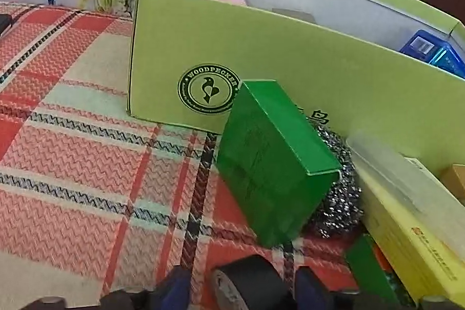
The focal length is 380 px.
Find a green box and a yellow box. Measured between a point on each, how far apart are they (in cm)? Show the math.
Green box: pixel (274, 163), depth ≈ 16.9 cm
Yellow box: pixel (423, 245), depth ≈ 16.4 cm
Difference across the image ≈ 8.1 cm
Depth difference = 16.9 − 16.4 = 0.5 cm
Distance = √(difference across the image² + depth difference²) = √(8.1² + 0.5²) = 8.1 cm
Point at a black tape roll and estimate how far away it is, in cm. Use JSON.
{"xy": [256, 306], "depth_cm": 13.5}
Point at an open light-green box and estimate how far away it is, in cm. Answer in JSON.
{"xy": [325, 76], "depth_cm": 20.3}
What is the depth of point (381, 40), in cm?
34.0
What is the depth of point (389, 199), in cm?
19.2
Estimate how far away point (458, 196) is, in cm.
23.9
